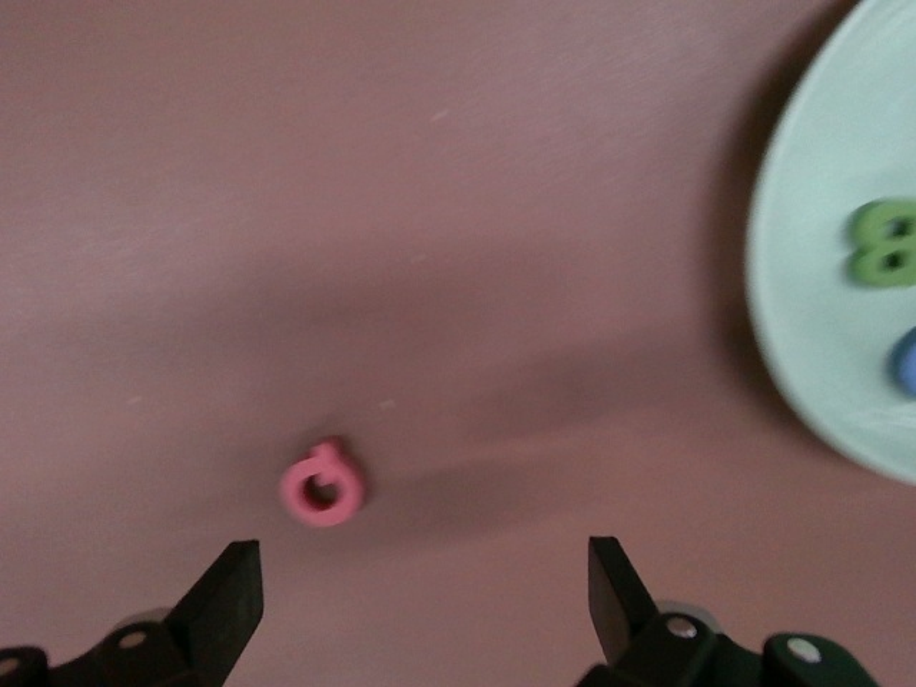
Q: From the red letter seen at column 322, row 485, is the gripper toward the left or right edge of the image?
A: right
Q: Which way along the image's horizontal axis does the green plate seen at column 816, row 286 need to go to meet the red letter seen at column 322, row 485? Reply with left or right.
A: left
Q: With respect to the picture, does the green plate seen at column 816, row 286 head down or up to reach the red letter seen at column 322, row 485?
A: down
